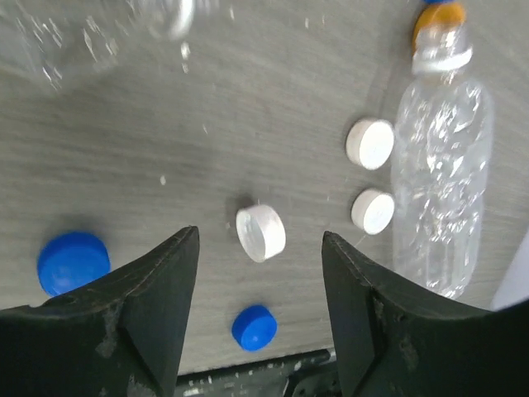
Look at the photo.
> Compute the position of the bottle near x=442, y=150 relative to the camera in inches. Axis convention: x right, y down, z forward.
(4.3, -1.2, 8.7)
